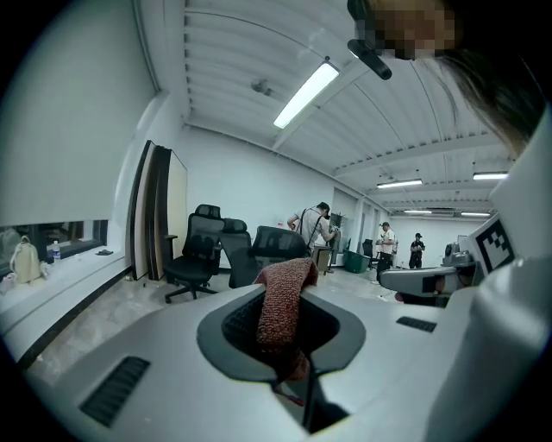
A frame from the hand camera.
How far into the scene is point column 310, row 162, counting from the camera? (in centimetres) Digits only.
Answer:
315.9
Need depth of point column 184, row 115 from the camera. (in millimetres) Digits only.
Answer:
1763
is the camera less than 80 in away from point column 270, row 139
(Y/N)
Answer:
N
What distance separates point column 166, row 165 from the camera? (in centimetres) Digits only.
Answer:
136.7
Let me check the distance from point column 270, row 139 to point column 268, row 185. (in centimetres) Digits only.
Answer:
106.1
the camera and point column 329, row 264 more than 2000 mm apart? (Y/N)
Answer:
Y
